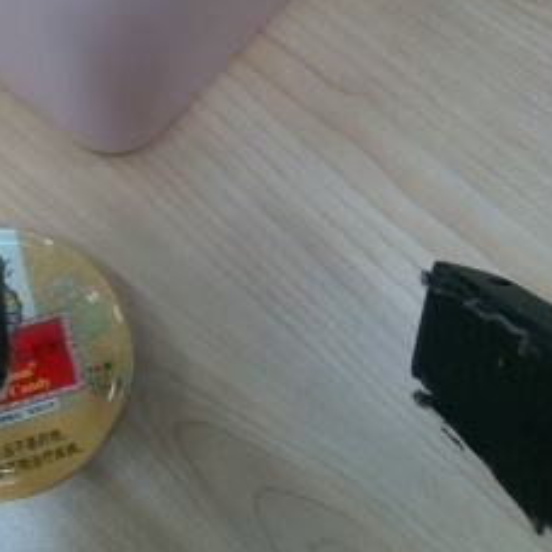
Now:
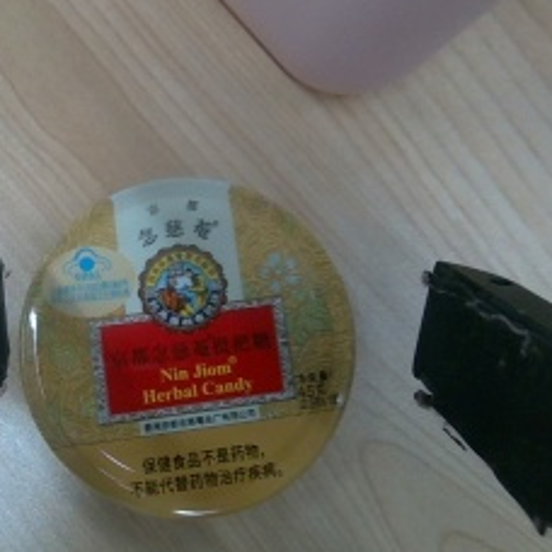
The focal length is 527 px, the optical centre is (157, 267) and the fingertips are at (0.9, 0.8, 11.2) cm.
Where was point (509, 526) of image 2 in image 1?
[311, 475]
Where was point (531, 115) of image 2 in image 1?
[274, 146]
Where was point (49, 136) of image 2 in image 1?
out of view
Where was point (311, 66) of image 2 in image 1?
[84, 135]
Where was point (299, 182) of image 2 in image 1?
[97, 224]
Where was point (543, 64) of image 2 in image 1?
[276, 108]
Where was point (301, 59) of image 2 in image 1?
[75, 130]
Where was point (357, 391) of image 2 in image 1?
[145, 375]
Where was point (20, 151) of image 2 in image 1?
out of view
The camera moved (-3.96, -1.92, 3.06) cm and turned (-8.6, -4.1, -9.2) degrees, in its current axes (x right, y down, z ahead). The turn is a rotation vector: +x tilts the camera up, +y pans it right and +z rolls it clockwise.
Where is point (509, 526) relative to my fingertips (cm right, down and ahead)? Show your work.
In image 1: (311, 475)
Lens distortion: small
Corrected for the turn = (311, 475) rotated by (8.6, 4.1, 9.2) degrees = (316, 415)
Shift in x = 316 - 509 = -193 px
Pixels from centre = 316 - 157 = 159 px
Depth = (focal length · move right - pixels from centre · move ahead) / shift = (527 · (-3.96) - 159 · 3.06) / (-193) = (-2086.92 - 486.54) / (-193) = -2573.46 / (-193) = 13.3 cm
Right of the camera ≈ 9.0 cm
Down from the camera ≈ 6.7 cm
Offset = (right, down, depth) - fingertips = (9.0, 6.7, 13.3) - (0.9, 0.8, 11.2) = (8.1, 5.9, 2.1) cm
Would closing now pinch that exact spot? no
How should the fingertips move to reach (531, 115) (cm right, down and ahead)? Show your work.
In image 1: (274, 146)
Lens distortion: small
Corrected for the turn = (274, 146) rotated by (8.6, 4.1, 9.2) degrees = (346, 81)
Shift in x = 346 - 531 = -185 px
Pixels from centre = 346 - 157 = 189 px
Depth = (focal length · move right - pixels from centre · move ahead) / shift = (527 · (-3.96) - 189 · 3.06) / (-185) = (-2086.92 - 578.34) / (-185) = -2665.26 / (-185) = 14.4 cm
Right of the camera = (x - centre x) · depth / focal length = (531 - 157) · 14.4 / 527 = 10.2 cm
Down from the camera = (y - centre y) · depth / focal length = (115 - 267) · 14.4 / 527 = -4.2 cm
Offset = (right, down, depth) - fingertips = (10.2, -4.2, 14.4) - (0.9, 0.8, 11.2) = (9.3, -5.0, 3.2) cm
Would closing now pinch that exact spot? no
